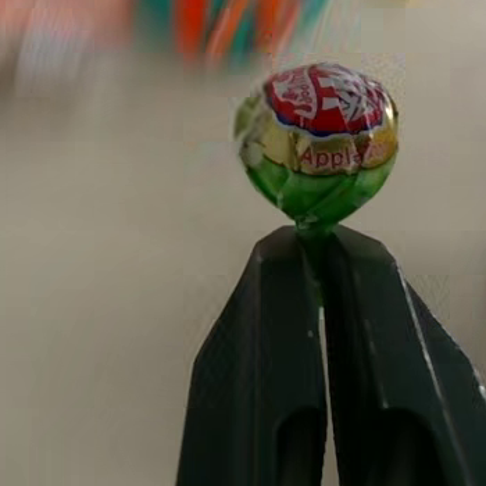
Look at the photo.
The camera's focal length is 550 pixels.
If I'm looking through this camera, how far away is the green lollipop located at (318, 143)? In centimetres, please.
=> It's 8.2 cm away.
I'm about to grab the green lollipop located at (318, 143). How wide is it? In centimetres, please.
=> Something like 2.7 cm.
